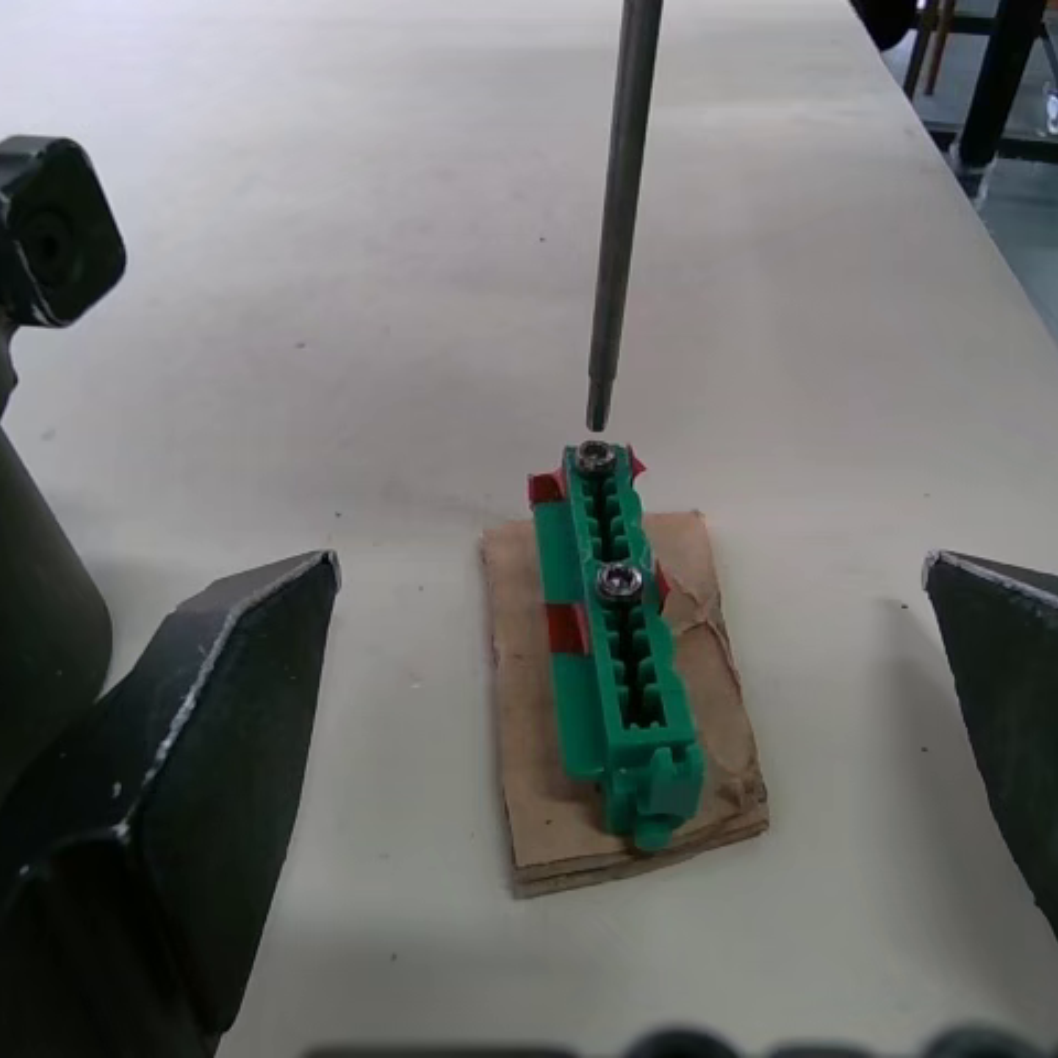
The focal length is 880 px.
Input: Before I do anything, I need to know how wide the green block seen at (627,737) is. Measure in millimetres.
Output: 14 mm
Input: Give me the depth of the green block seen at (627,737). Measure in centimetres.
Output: 8.3 cm
